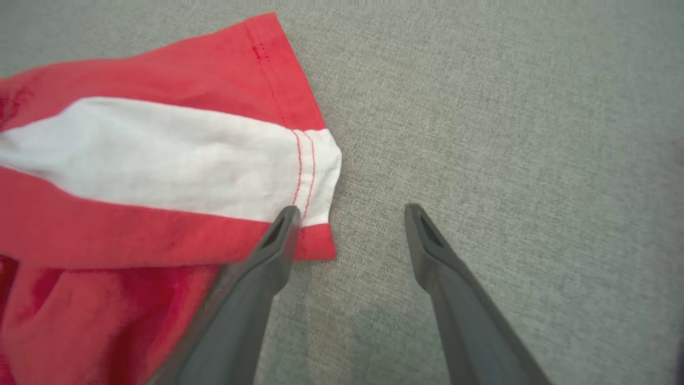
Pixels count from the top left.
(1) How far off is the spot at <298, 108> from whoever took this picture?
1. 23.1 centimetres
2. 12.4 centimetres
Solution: 2
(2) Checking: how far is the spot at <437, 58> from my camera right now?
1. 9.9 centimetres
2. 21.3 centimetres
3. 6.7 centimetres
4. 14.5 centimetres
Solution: 4
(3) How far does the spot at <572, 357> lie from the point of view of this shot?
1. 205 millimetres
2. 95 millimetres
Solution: 2
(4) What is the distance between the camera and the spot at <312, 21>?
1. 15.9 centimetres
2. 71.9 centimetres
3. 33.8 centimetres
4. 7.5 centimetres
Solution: 1
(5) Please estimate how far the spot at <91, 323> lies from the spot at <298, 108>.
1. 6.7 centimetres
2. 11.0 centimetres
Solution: 2
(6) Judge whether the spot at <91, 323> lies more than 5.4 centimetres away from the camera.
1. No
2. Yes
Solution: 2
